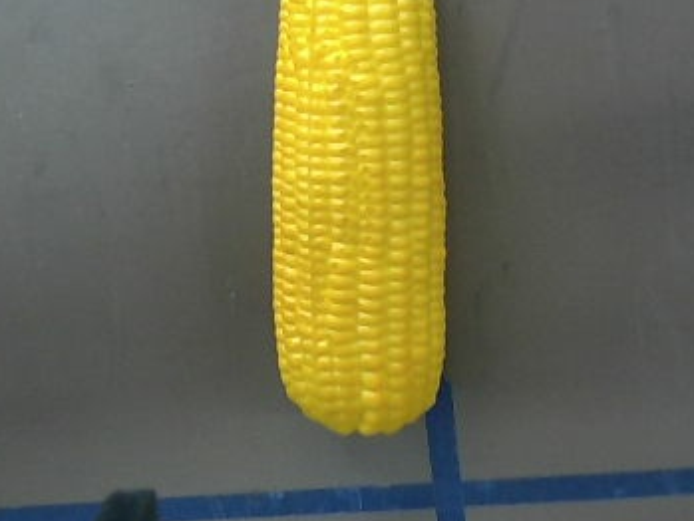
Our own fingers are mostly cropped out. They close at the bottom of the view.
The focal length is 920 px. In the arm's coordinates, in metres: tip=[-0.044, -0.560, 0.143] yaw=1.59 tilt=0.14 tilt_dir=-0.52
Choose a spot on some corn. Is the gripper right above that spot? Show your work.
Corn: at (358, 144)
Spot straight below the gripper: (431, 297)
Gap right in the picture ≈ -0.019 m
Gap up in the picture ≈ 0.046 m
Picture right, in the arm's axes = (cos(yaw), sin(yaw)) = (cos(1.59), sin(1.59)) = (-0.019, 1.000)
Picture up, in the arm's axes = (-sin(yaw), cos(yaw)) = (-1.000, -0.019)
Move = gap right * picture right + gap up * picture up = -0.019 * (-0.019, 1.000) + 0.046 * (-1.000, -0.019) = (-0.046, -0.020) m
Goal = tip + move = (-0.044, -0.560) + (-0.046, -0.020) = (-0.090, -0.580) m
Length of the move = sqrt((-0.046)^2 + (-0.020)^2) = 0.050 m
Lined up (within 0.02 m)? 0.050 >= 0.02, so no
